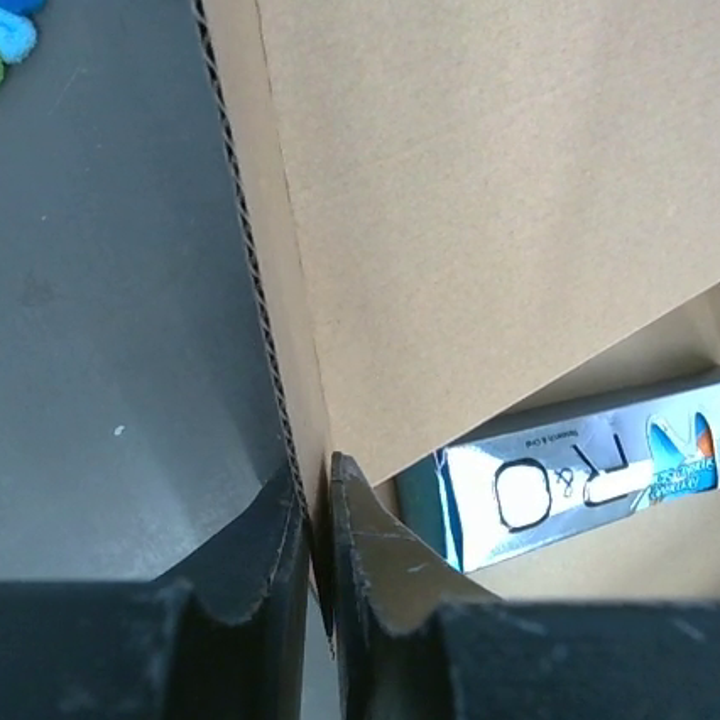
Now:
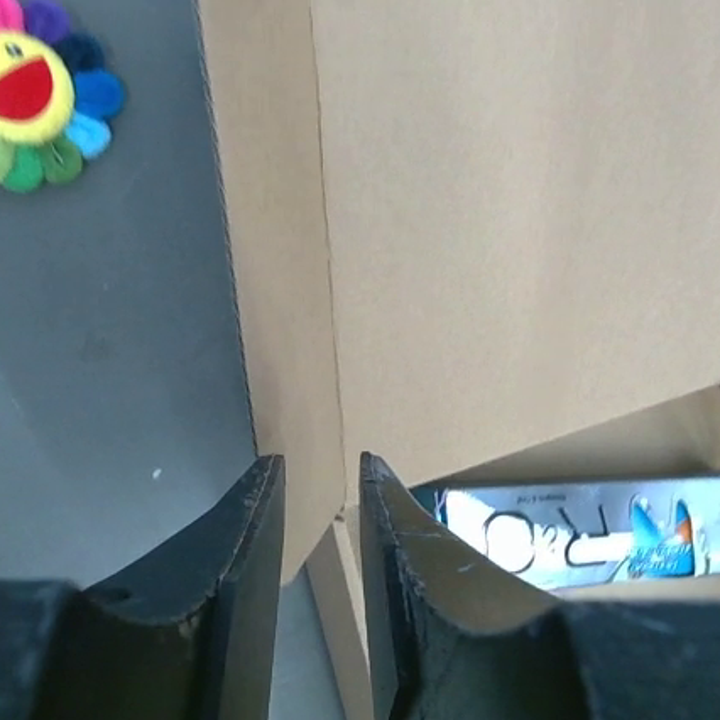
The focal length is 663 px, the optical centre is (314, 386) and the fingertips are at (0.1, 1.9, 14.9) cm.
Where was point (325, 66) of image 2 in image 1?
out of view
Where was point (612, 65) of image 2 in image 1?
out of view
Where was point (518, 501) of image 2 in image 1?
[527, 446]
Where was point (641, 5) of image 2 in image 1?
out of view
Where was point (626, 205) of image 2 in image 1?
[650, 80]
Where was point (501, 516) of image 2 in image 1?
[510, 466]
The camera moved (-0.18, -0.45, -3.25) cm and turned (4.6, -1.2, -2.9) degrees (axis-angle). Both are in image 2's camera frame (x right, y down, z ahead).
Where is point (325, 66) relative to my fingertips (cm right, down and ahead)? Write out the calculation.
In image 1: out of view, so can't triangulate
Estimated depth ≈ 17.3 cm
Right of the camera = (x - centre x) * depth / focal length = (325 - 314) * 17.3 / 663 = 0.3 cm
Down from the camera = (y - centre y) * depth / focal length = (66 - 386) * 17.3 / 663 = -8.3 cm
From the fingertips = (right, down, depth) - fingertips = (0.3, -8.3, 17.3) - (0.1, 1.9, 14.9) = (0.2, -10.2, 2.4) cm
Between the fingers? no
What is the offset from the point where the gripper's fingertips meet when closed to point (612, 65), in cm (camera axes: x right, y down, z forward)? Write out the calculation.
In image 1: out of view, so can't triangulate
Estimated depth ≈ 20.5 cm
Right of the camera ≈ 9.3 cm
Down from the camera ≈ -10.1 cm
From the fingertips = (right, down, depth) - fingertips = (9.3, -10.1, 20.5) - (0.1, 1.9, 14.9) = (9.2, -12.0, 5.6) cm
Between the fingers? no
